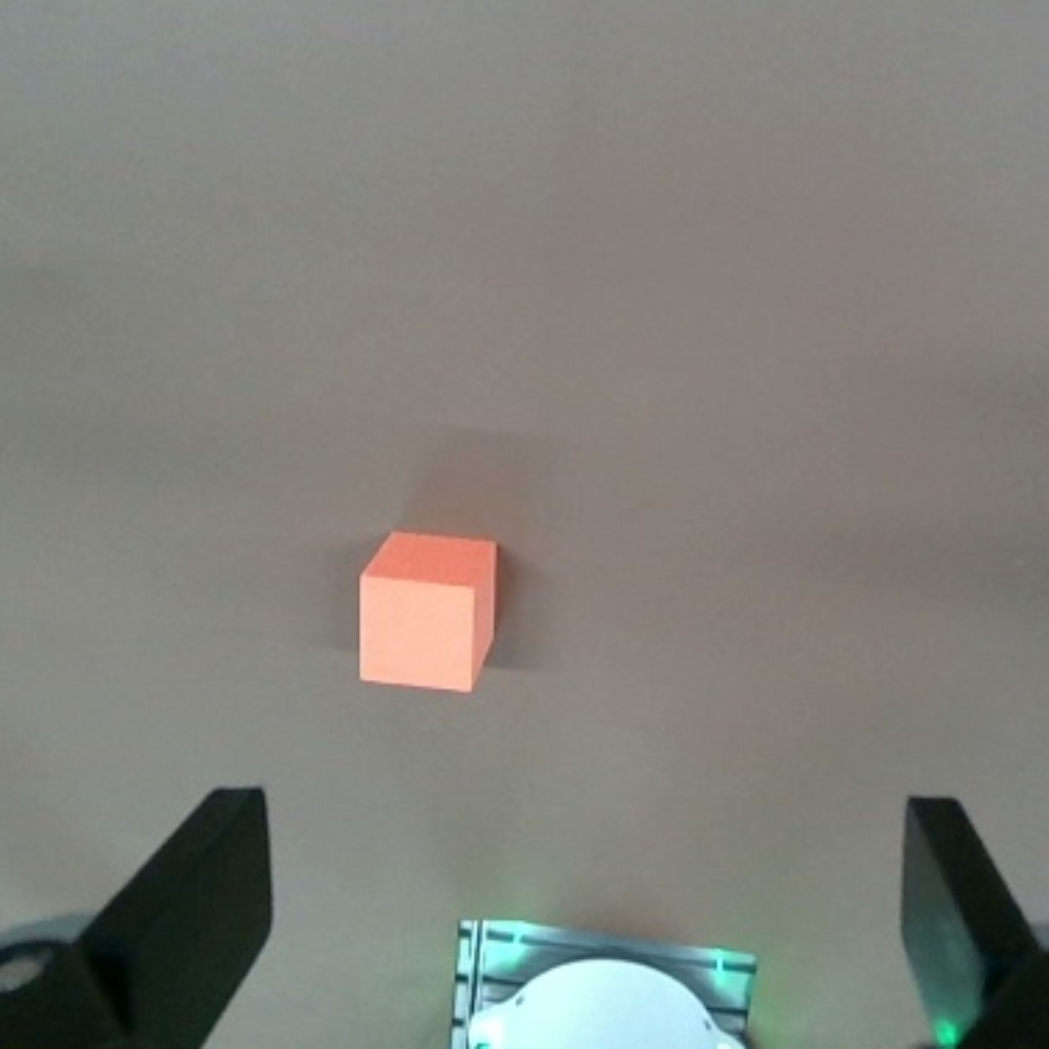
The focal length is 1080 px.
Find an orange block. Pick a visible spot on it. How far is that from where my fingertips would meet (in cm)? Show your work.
Where the fingertips would meet: pixel (597, 815), depth ~ 16.4 cm
Orange block: pixel (428, 584), depth ~ 56.2 cm
Forward = object depth - fingertip depth = 56.2 - 16.4 = 39.8 cm
Right of the fingertips ~ -11.4 cm
Down from the fingertips ~ 2.4 cm
Total distance = sqrt(forward**2 + right**2 + down**2) = sqrt(39.8**2 + (-11.4)**2 + 2.4**2) = 41.5 cm
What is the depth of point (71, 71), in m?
0.539
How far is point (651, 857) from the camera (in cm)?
67.9
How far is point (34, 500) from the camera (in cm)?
61.6
